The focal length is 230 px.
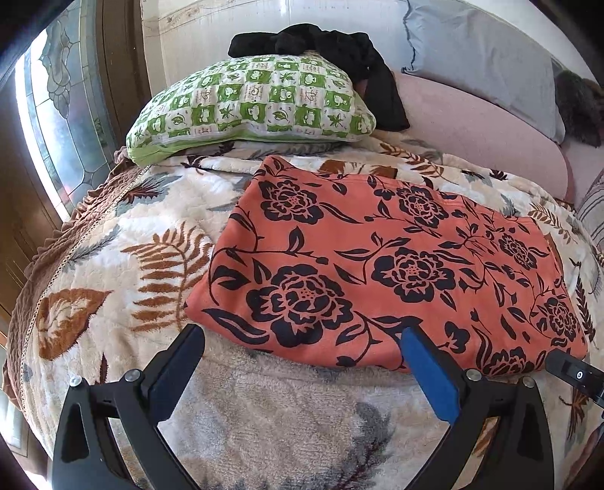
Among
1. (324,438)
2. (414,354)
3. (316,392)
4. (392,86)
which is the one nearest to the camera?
(414,354)

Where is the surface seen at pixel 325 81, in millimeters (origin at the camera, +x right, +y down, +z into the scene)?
(43, -313, 318)

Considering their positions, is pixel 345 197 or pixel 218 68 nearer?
pixel 345 197

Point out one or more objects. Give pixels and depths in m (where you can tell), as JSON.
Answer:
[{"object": "stained-glass window", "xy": [57, 113]}, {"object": "grey pillow", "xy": [483, 57]}, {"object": "leaf-patterned blanket", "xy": [113, 264], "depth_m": 0.226}, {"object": "pink sofa cushion", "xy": [483, 132]}, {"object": "black garment", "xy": [340, 53]}]

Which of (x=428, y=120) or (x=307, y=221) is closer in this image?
(x=307, y=221)

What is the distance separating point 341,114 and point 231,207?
0.245 m

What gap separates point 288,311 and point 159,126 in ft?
1.343

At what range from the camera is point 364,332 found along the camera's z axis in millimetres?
143

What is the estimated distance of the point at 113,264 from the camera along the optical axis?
8.86 inches

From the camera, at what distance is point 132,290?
0.656 feet

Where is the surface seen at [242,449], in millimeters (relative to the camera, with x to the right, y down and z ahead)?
(-39, 128, 113)

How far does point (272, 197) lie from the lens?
24.5cm

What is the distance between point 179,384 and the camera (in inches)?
3.01

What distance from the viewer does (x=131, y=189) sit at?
35.3cm

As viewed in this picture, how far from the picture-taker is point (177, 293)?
0.199 metres

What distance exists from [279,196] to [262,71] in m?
0.281

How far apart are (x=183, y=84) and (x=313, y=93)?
0.265 meters

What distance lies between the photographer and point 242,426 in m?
0.125
